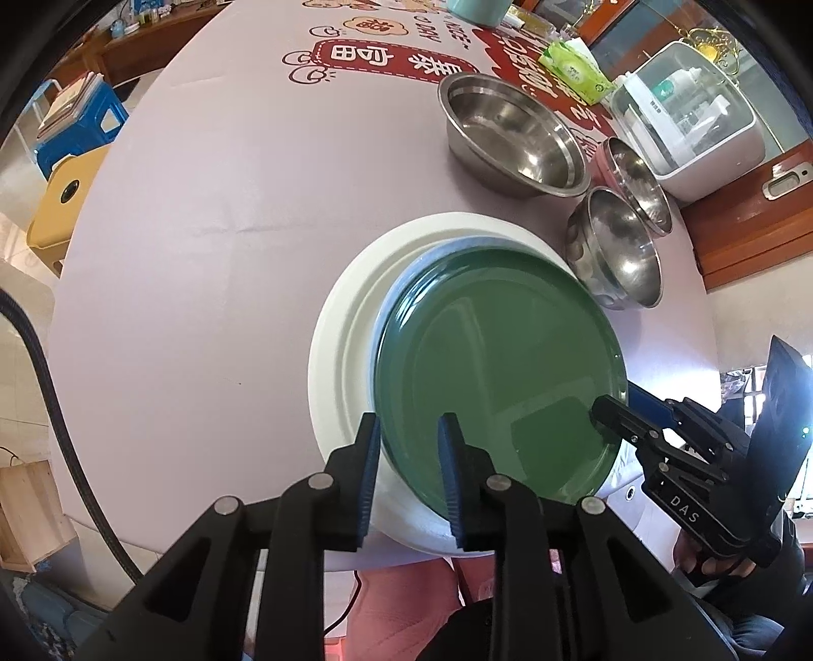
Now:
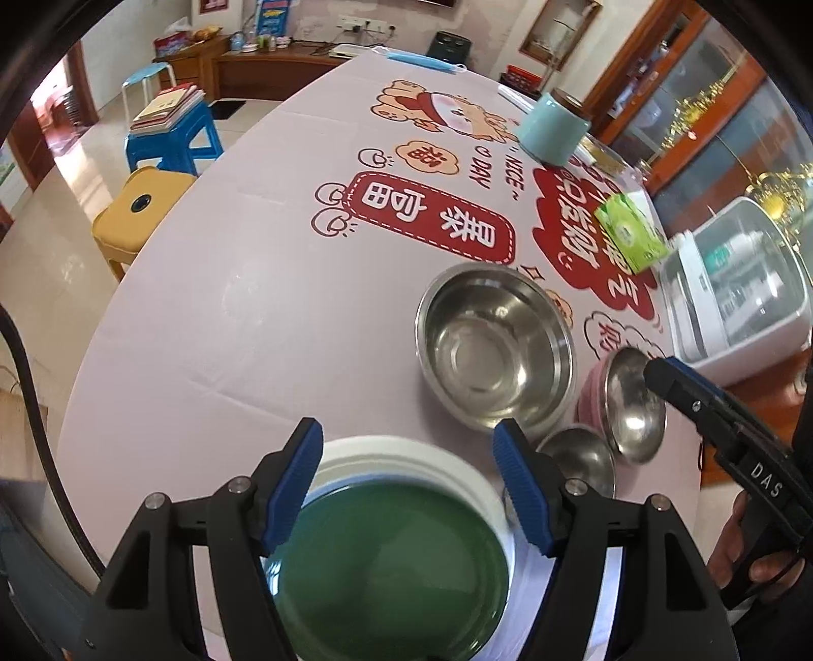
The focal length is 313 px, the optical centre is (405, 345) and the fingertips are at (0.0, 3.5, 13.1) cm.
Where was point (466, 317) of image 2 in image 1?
[472, 122]
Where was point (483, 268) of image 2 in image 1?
[476, 75]
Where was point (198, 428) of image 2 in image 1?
[219, 285]
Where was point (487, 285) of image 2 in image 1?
[483, 91]
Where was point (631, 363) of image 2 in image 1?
[623, 152]
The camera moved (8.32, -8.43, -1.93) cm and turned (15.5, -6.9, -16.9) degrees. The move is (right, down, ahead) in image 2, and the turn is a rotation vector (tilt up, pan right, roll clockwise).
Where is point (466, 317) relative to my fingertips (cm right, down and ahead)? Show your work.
Same point in image 1: (472, 122)
Lens distortion: too large to triangulate
Depth by eye ≈ 28.3 cm
Right of the camera = (x - centre x) · depth / focal length = (466 - 405) · 28.3 / 313 = 5.5 cm
Down from the camera = (y - centre y) · depth / focal length = (317 - 345) · 28.3 / 313 = -2.5 cm
Offset = (right, down, depth) - fingertips = (5.5, -2.5, 28.3) - (0.0, 3.5, 13.1) = (5.5, -6.0, 15.2) cm
Is that point where the fingertips would close? no
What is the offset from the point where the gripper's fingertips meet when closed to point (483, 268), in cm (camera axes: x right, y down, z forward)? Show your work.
Same point in image 1: (476, 75)
Lens distortion: too large to triangulate
Depth by eye ≈ 26.0 cm
Right of the camera ≈ 6.8 cm
Down from the camera ≈ -6.7 cm
Offset = (right, down, depth) - fingertips = (6.8, -6.7, 26.0) - (0.0, 3.5, 13.1) = (6.8, -10.2, 12.9) cm
Is that point where the fingertips would close? no
